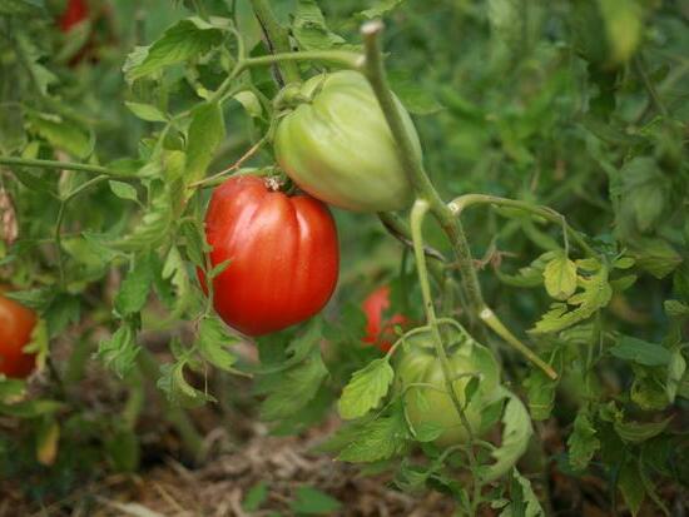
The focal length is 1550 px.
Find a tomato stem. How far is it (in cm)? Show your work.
Pixel: (425, 183)
Endpoints: (362, 28), (548, 373)
Size in the image = sqrt((548 - 362)^2 + (373 - 28)^2) = 392 px
Actual size: about 20.4 cm
Distance = focal length * actual size / size in the image = 1550 * 20.4 / 392 = 80.7 cm
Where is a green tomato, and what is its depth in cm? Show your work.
Pixel: (345, 145)
Endpoints: (301, 88), (395, 209)
Size in the image = sqrt((395 - 301)^2 + (209 - 88)^2) = 153 px
Actual size: about 8.0 cm
Distance = focal length * actual size / size in the image = 1550 * 8.0 / 153 = 81.0 cm
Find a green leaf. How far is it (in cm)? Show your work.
Pixel: (174, 46)
Endpoints: (124, 70), (226, 26)
Size in the image = sqrt((226 - 124)^2 + (70 - 26)^2) = 111 px
Actual size: about 5.7 cm
Distance = focal length * actual size / size in the image = 1550 * 5.7 / 111 = 79.6 cm
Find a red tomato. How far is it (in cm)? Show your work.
Pixel: (269, 255)
Endpoints: (251, 177), (286, 327)
Size in the image = sqrt((286 - 251)^2 + (327 - 177)^2) = 154 px
Actual size: about 8.5 cm
Distance = focal length * actual size / size in the image = 1550 * 8.5 / 154 = 85.6 cm
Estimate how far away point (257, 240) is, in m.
0.847
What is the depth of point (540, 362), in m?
0.877
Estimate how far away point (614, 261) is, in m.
0.863
